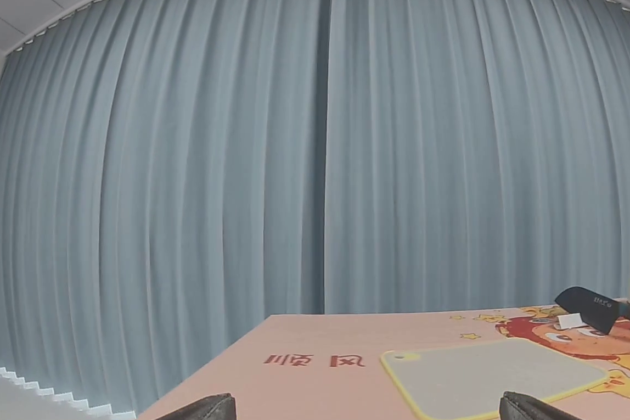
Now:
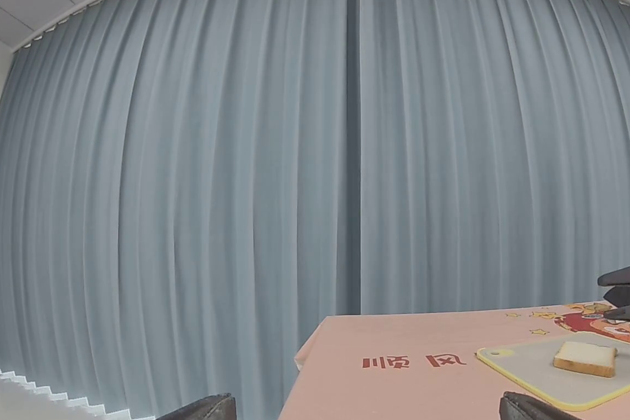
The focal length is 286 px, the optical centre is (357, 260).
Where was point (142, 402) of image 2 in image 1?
[123, 397]
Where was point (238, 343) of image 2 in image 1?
[210, 341]
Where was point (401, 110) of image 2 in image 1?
[369, 111]
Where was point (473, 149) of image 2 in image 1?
[442, 148]
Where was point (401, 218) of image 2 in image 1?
[367, 218]
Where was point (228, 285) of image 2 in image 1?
[200, 283]
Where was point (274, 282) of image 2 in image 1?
[242, 281]
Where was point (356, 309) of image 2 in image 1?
[320, 308]
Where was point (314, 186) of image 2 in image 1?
[281, 188]
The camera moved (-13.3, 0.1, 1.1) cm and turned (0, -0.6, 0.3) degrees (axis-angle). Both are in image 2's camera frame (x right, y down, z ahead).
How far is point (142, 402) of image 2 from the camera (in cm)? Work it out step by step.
Same point in image 1: (123, 397)
Lens distortion: too large to triangulate
Estimated depth ≈ 120.6 cm
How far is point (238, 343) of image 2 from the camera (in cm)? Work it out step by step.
Same point in image 1: (210, 341)
Lens distortion: too large to triangulate
Estimated depth ≈ 122.1 cm
